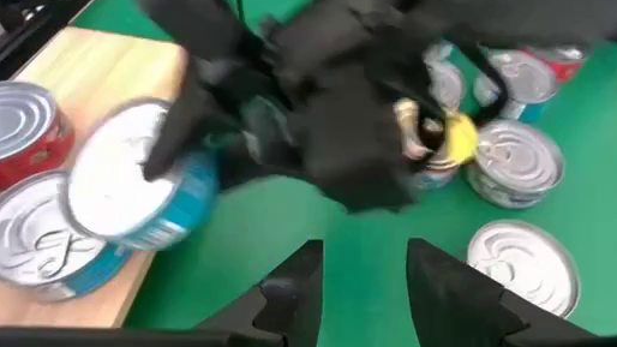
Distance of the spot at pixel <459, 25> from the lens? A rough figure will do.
About 0.16 m
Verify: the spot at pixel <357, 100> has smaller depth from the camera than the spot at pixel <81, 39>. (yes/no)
Yes
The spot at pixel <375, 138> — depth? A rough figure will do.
About 0.15 m
